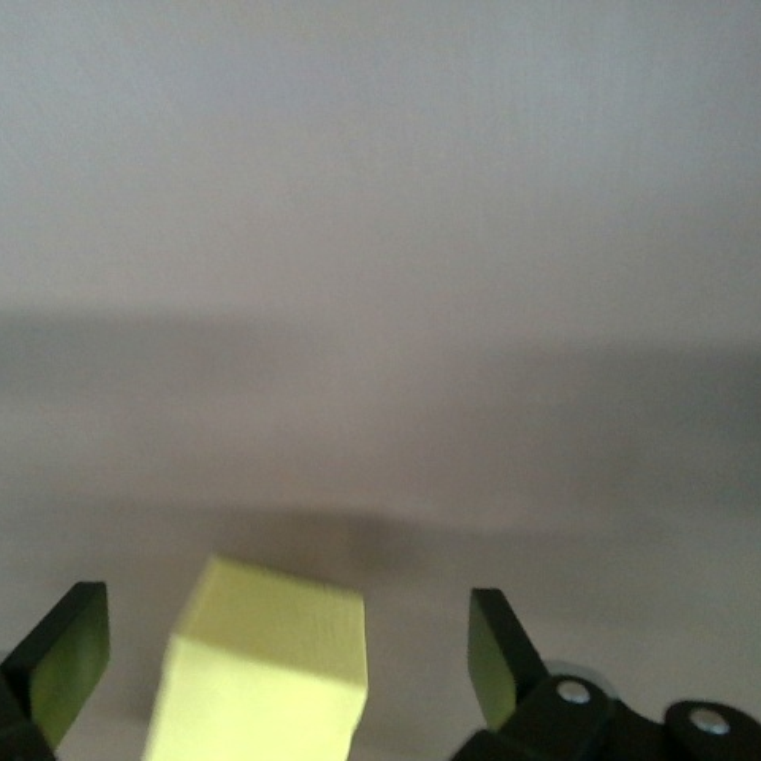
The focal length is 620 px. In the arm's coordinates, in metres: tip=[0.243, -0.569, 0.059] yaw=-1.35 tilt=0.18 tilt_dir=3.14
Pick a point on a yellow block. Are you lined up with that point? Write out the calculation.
Yellow block: pixel (265, 657)
Spot straight below the gripper: (307, 506)
Error right in the picture ~ -0.010 m
Error up in the picture ~ -0.021 m
Picture right, in the arm's axes = (cos(yaw), sin(yaw)) = (cos(-1.35), sin(-1.35)) = (0.219, -0.976)
Picture up, in the arm's axes = (-sin(yaw), cos(yaw)) = (0.976, 0.219)
Move = error right * picture right + error up * picture up = -0.010 * (0.219, -0.976) + (-0.021) * (0.976, 0.219) = (-0.023, 0.005) m
Goal = tip + move = (0.243, -0.569) + (-0.023, 0.005) = (0.220, -0.564) m
Length of the move = sqrt((-0.023)**2 + 0.005**2) = 0.024 m
Lined up (within 0.02 m)? 0.024 >= 0.02, so no
